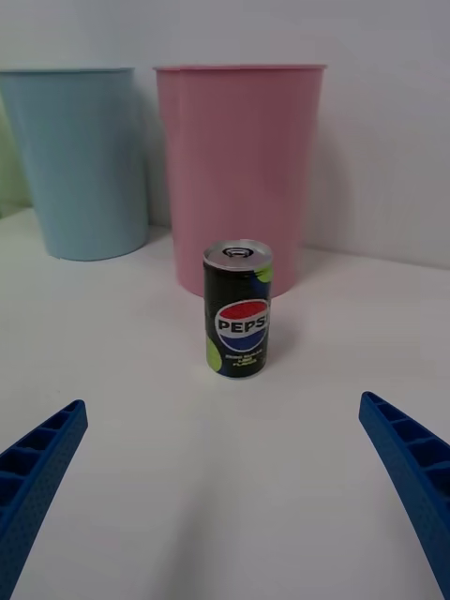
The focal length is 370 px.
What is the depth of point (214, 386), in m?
0.30
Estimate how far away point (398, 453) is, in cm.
10.8
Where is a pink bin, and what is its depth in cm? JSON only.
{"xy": [240, 169], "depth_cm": 33.3}
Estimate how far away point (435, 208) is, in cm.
44.0
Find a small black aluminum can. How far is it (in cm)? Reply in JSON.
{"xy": [238, 309], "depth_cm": 26.8}
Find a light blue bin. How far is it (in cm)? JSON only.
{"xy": [82, 159], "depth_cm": 43.0}
